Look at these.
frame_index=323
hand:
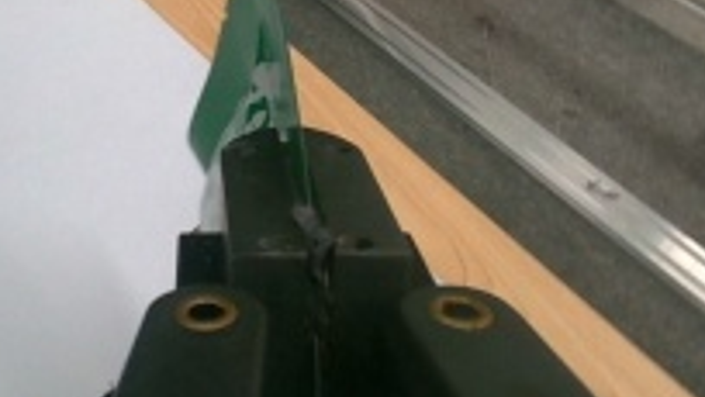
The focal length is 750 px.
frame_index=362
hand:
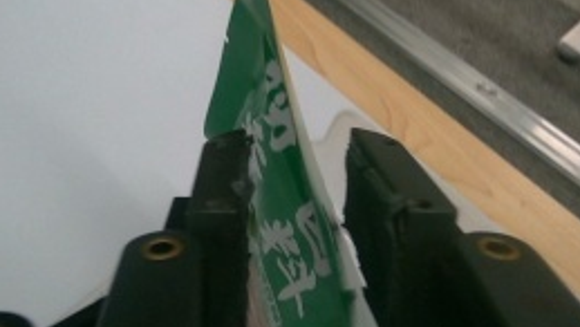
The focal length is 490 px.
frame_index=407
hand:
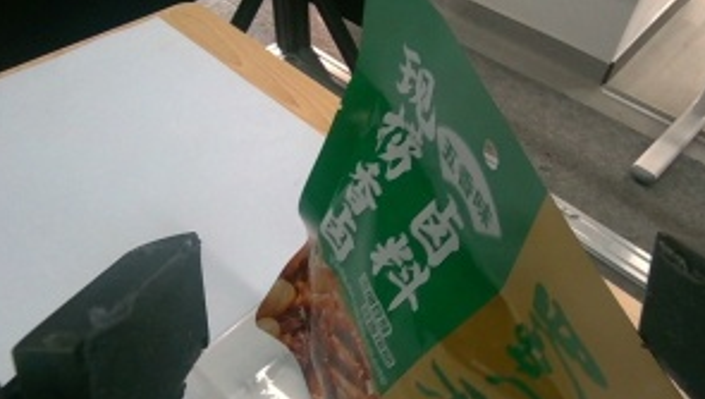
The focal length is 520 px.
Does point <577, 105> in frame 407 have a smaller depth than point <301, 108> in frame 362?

no

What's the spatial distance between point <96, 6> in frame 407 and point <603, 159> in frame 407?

48.8 inches

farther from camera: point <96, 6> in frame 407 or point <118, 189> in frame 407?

point <96, 6> in frame 407

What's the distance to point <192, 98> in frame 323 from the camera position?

16.9 inches

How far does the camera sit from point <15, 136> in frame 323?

15.5 inches

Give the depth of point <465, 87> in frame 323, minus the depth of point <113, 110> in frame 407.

33.9 inches

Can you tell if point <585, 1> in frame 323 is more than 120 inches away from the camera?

no

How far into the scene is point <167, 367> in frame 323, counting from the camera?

2.5 inches

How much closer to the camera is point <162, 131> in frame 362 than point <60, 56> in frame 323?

3.5 inches

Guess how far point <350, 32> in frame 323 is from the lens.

54.8 inches

